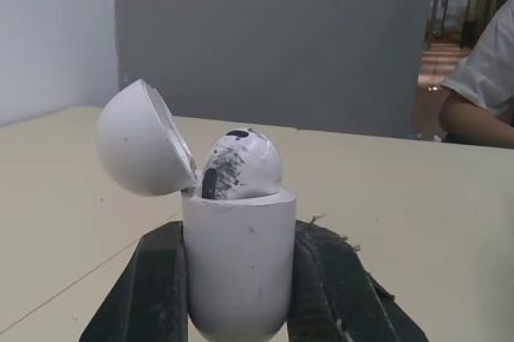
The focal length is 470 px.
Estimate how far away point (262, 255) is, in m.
0.075
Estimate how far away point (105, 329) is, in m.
0.064
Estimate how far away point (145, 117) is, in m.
0.076
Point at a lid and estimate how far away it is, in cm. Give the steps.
Pixel: (143, 151)
Edge pixels: (115, 95), (164, 194)
Size in the image = √((164 − 115)² + (194 − 95)²) = 110 px
Actual size ≈ 1.9 cm
Depth = focal length × actual size ÷ size in the image = 470 × 1.9 ÷ 110 = 8.1 cm
